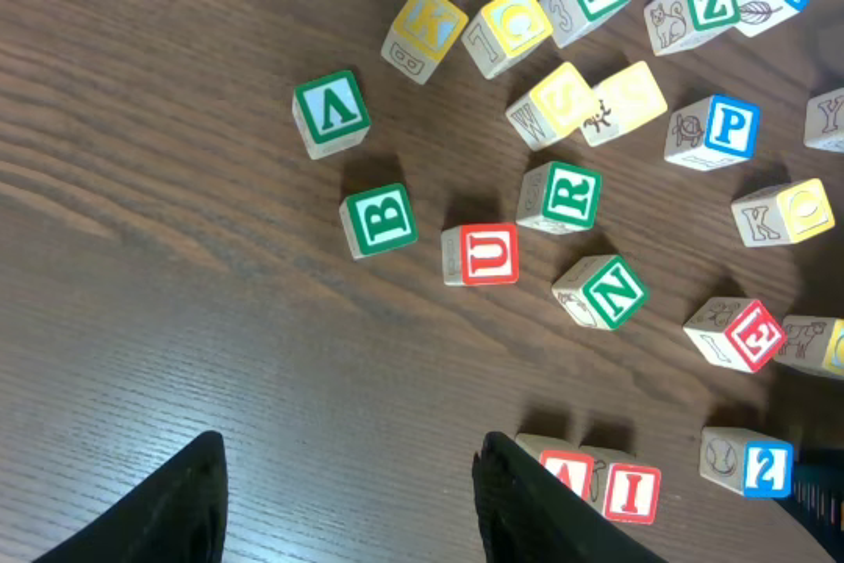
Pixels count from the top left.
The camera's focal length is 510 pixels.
(1) How far forward of the tool tip is the block located at (713, 127), along the tool axis?
(a) 8.3 inches (b) 4.8 inches
Solution: (a) 8.3 inches
(2) Tell me whether the block located at (713, 127) sits left of the fingers.
(a) No (b) Yes
Solution: (a) No
(3) Up or down in the image to point at the block located at (713, 127)?
(a) up (b) down
Solution: (a) up
(4) How distant is the wooden cube located at (735, 330) from the gripper fingertips?
(a) 23.6 inches (b) 10.8 inches
Solution: (b) 10.8 inches
